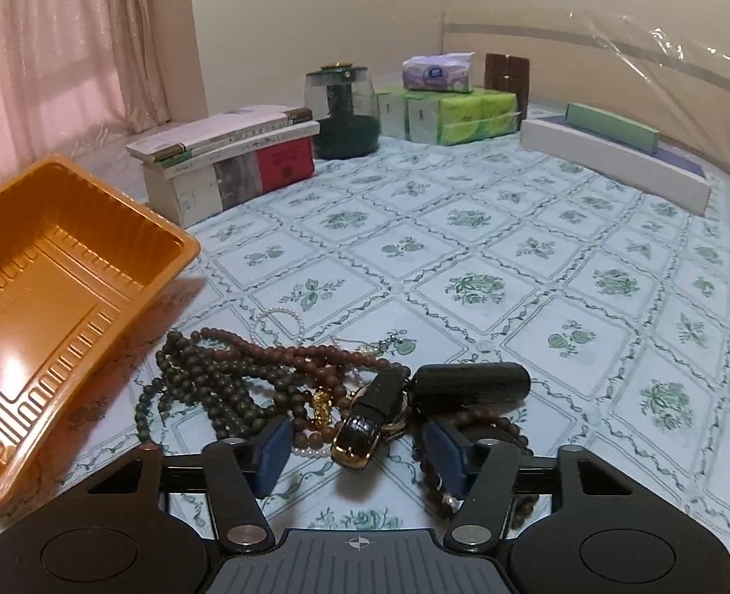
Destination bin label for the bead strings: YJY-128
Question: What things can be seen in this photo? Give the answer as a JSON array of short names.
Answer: ["orange plastic tray", "strings of dark beads", "black and gold watch-like item", "black cylindrical object", "stacked books or boxes", "clear and dark green container", "green packs", "purple and white pack", "green box", "white box", "patterned tablecloth", "pink curtain", "black gripper"]

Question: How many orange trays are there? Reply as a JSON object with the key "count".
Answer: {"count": 1}

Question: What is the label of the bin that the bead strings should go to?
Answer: The bead strings should go to the bin labelled YJY-128.

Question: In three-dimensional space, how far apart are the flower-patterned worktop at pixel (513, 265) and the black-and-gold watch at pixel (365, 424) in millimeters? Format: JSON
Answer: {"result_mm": 230}

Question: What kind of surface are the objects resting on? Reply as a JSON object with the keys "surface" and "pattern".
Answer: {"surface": "table with a pale covering", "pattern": "green plant designs inside diamond shapes"}

